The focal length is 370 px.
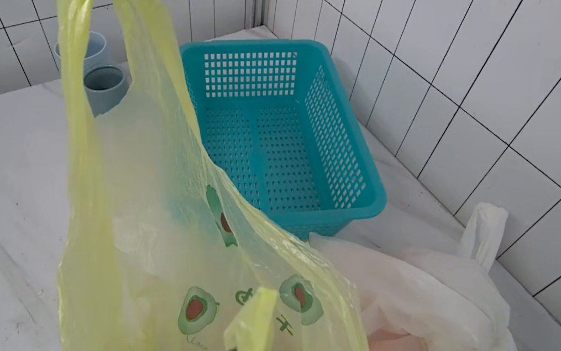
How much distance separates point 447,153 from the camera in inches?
22.90

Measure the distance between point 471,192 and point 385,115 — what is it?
0.180m

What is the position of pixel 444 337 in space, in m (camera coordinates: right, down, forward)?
(0.146, 0.136, 0.360)

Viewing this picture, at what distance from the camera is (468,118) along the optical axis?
20.98 inches

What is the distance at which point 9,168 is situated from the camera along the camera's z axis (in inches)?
21.51

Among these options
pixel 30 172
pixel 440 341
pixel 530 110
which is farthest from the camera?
pixel 30 172

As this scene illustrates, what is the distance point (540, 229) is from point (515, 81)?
0.176 metres

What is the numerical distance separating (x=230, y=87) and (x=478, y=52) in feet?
1.262

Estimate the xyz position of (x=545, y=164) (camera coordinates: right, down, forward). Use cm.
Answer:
(30.8, -1.4, 47.0)

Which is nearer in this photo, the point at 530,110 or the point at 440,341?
the point at 440,341

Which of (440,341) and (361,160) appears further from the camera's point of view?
(361,160)

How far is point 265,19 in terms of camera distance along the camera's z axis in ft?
2.955

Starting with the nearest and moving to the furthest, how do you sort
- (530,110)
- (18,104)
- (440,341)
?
(440,341) → (530,110) → (18,104)

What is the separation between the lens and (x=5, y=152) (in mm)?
563

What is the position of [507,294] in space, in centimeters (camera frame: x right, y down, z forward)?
(29.2, 14.3, 52.3)

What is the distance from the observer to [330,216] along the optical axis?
43.9cm

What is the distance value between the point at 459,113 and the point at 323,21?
315 mm

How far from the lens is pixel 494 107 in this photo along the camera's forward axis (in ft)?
1.635

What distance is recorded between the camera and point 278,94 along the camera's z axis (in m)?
0.694

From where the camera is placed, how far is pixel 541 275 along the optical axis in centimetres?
52.1

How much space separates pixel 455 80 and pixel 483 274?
0.833 ft

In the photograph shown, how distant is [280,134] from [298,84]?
102mm

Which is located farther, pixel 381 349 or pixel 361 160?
pixel 361 160
